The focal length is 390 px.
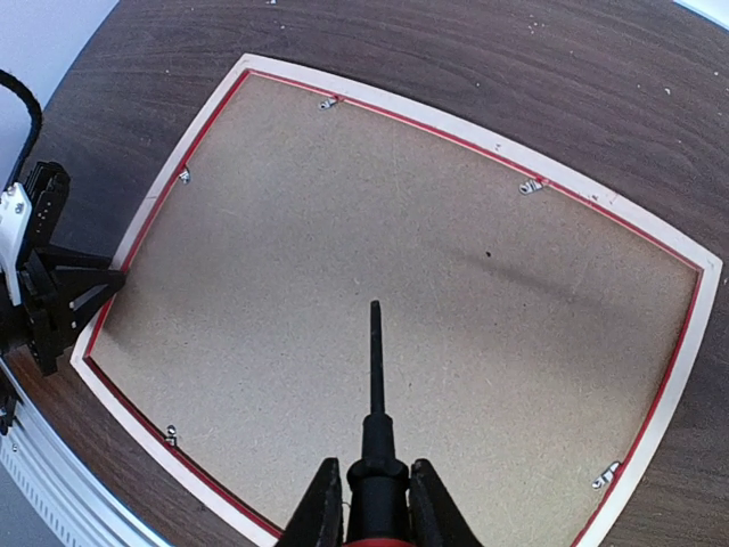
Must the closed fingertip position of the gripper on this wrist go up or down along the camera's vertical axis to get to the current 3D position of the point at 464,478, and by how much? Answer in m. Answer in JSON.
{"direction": "down", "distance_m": 0.076}

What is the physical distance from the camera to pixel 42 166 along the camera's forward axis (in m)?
0.18

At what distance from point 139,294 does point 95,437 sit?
0.505 ft

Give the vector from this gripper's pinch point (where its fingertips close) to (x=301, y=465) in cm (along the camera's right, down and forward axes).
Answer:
(-4.8, 7.7, 14.4)

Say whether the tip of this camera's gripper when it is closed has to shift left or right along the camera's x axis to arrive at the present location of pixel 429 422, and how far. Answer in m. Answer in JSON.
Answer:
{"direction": "right", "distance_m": 0.036}

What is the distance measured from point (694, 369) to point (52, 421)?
590mm

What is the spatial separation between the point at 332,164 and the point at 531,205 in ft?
0.48

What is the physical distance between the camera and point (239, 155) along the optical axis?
29.8cm

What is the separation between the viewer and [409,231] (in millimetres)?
255

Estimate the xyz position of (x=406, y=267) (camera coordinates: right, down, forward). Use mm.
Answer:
(23, -3, 251)

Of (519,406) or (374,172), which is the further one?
(374,172)

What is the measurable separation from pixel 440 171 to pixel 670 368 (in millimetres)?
214

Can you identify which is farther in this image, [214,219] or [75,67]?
[75,67]

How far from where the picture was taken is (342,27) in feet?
1.05

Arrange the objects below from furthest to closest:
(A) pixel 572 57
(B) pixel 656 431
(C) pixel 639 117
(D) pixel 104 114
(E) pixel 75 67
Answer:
(E) pixel 75 67, (D) pixel 104 114, (A) pixel 572 57, (C) pixel 639 117, (B) pixel 656 431

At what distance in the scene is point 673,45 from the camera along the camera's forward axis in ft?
0.84

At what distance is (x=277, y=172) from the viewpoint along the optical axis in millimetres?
286

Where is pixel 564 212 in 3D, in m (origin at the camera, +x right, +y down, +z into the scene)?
(0.132, -0.040, 0.239)

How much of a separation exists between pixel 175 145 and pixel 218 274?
0.493 ft

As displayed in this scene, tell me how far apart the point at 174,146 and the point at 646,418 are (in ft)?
1.48

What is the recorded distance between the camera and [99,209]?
332 millimetres

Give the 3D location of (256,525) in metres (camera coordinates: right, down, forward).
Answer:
(-0.082, 0.183, 0.228)

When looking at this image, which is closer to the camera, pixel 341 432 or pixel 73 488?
pixel 341 432

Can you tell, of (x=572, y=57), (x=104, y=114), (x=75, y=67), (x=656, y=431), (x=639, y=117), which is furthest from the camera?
(x=75, y=67)

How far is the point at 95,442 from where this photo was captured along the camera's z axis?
0.28m

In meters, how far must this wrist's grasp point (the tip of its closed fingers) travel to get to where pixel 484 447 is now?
0.15

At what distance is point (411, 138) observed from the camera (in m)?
0.27
